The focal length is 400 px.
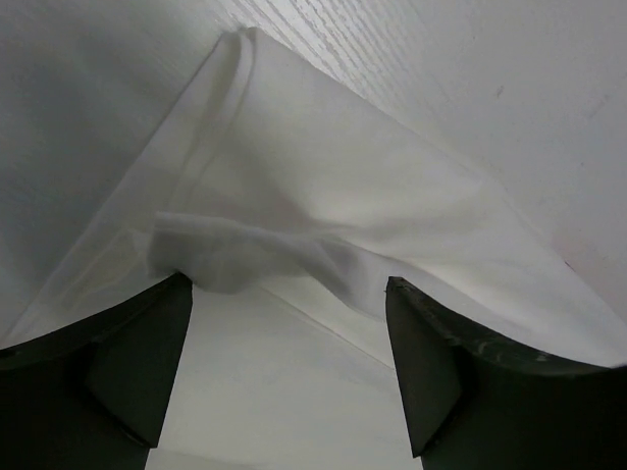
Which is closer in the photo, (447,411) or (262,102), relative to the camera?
(447,411)

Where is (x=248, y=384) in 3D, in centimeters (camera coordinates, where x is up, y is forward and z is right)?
(-9.0, 23.9, -3.9)

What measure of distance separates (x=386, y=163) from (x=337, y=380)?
5.83 inches

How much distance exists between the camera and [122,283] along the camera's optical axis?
7.12 inches

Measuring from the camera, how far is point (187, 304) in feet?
0.469

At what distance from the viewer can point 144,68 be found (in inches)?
5.55

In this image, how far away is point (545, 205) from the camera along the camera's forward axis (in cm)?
23.4

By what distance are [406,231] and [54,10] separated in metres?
0.174

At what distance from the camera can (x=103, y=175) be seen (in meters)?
0.155

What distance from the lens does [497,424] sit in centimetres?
6.4

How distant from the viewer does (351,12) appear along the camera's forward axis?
152 millimetres

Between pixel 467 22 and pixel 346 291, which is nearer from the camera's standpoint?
pixel 467 22

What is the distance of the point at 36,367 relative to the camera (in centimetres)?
6.3

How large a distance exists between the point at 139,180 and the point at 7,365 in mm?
108

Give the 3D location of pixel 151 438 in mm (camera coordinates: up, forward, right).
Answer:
(-57, 109, -45)

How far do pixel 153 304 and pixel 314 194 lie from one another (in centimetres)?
9.6

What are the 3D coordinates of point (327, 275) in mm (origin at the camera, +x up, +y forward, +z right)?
(-20, 200, 7)

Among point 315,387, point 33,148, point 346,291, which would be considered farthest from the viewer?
point 315,387

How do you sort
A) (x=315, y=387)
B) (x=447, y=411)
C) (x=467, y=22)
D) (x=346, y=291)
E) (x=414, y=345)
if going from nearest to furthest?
(x=447, y=411)
(x=414, y=345)
(x=467, y=22)
(x=346, y=291)
(x=315, y=387)

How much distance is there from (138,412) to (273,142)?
4.43 inches

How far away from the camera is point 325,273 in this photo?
199 millimetres

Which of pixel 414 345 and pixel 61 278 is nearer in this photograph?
pixel 414 345
